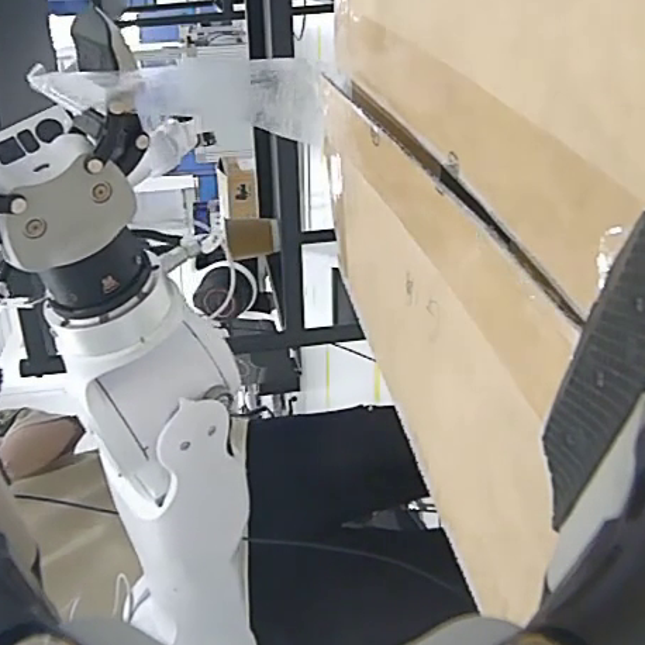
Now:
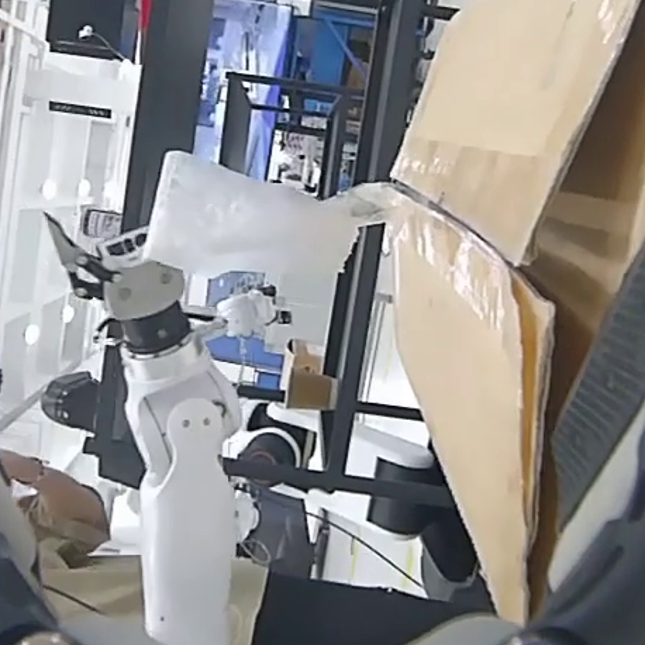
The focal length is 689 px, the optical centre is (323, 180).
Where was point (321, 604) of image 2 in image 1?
[305, 442]
